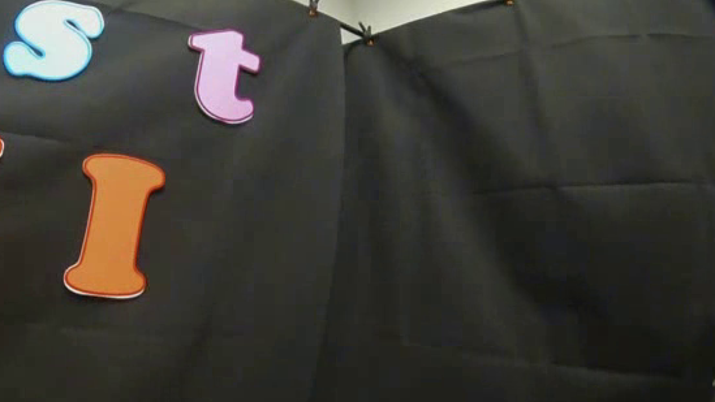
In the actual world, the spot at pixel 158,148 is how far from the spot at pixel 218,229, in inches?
8.2
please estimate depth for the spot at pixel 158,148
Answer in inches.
27.4
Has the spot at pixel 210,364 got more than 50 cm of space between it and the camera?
yes
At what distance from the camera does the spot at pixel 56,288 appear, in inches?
20.9
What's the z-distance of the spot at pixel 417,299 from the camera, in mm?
844
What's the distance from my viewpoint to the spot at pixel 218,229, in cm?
76.0
